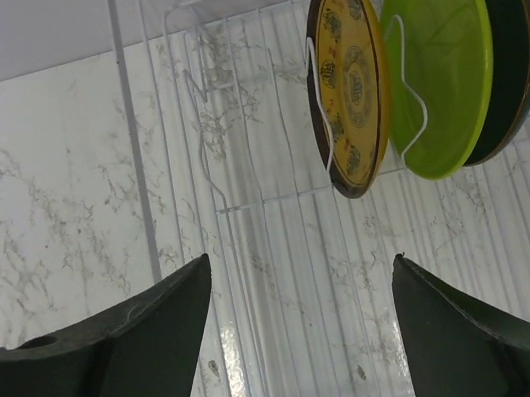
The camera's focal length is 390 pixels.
Operator: Based on the image, should the gripper go right or left to line up with the teal-blue plate near <513, 73>?
Robot: right
Operator: Say the lime green plate near <442, 73> slides left. Does it end up farther from the gripper?
Robot: nope
Operator: Moving the gripper 20 centimeters ahead, are its fingertips left short of the teal-blue plate near <513, 73>?
Robot: nope
